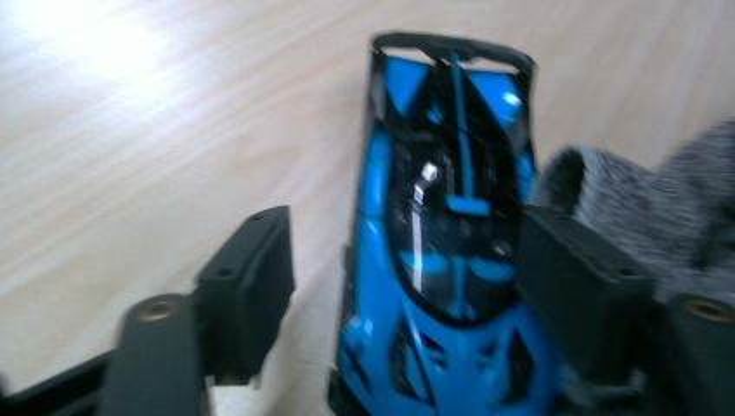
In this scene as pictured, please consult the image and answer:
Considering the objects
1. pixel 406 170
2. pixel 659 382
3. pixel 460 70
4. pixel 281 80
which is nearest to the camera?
pixel 659 382

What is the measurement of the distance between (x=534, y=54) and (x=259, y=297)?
0.215 metres

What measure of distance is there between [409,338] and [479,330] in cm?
1.9

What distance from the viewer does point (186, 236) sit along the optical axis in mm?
132

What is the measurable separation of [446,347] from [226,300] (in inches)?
2.33

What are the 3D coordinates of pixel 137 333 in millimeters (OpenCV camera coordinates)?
(-37, 20, 59)

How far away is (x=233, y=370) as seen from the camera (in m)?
0.069

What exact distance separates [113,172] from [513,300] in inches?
5.85

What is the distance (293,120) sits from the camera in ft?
0.549

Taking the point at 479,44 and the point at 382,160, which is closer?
the point at 382,160

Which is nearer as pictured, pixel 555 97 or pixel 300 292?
pixel 300 292

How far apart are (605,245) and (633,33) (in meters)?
0.246

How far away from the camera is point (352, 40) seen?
0.205m

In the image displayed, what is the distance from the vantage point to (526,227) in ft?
0.288

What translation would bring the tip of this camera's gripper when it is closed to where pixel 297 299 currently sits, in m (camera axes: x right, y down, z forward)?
(-0.033, 0.023, 0.011)

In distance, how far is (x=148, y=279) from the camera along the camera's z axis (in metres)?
0.122

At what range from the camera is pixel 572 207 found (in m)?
0.097

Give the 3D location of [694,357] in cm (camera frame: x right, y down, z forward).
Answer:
(4.5, 2.1, 5.2)

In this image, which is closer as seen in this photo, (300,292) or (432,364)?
(432,364)

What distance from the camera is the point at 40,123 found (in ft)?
0.497

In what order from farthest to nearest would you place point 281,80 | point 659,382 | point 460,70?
point 281,80 > point 460,70 > point 659,382

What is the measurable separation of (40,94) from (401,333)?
18.1cm

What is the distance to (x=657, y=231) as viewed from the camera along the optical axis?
0.316 ft

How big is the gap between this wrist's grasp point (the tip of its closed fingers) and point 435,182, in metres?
0.019

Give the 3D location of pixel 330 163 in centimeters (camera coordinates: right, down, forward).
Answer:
(-1.6, -1.8, 15.6)

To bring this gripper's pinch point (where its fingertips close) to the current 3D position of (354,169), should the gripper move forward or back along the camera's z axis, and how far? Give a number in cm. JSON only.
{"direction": "forward", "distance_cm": 4.3}

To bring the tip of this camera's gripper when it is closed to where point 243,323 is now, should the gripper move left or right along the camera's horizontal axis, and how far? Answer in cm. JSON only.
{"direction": "left", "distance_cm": 3.2}
